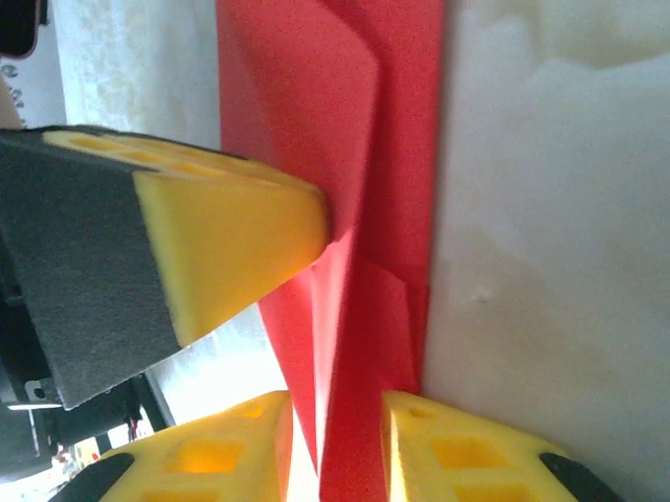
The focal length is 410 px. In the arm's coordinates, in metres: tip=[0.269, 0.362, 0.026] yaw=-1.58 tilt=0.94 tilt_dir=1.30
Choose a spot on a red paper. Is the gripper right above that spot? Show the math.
Red paper: pixel (331, 96)
Where the gripper would land: (371, 395)
Gap right in the picture: about -0.017 m
Gap up in the picture: about 0.069 m
Picture right, in the arm's axes = (cos(yaw), sin(yaw)) = (cos(-1.58), sin(-1.58)) = (-0.009, -1.000)
Picture up, in the arm's axes = (-sin(yaw), cos(yaw)) = (1.000, -0.009)
Move = gap right * picture right + gap up * picture up = -0.017 * (-0.009, -1.000) + 0.069 * (1.000, -0.009) = (0.069, 0.016) m
Goal = tip + move = (0.269, 0.362) + (0.069, 0.016) = (0.338, 0.378) m
Distance to move = sqrt(0.069^2 + 0.016^2) = 0.071 m
Lined up (within 0.02 m)? 0.071 >= 0.02, so no
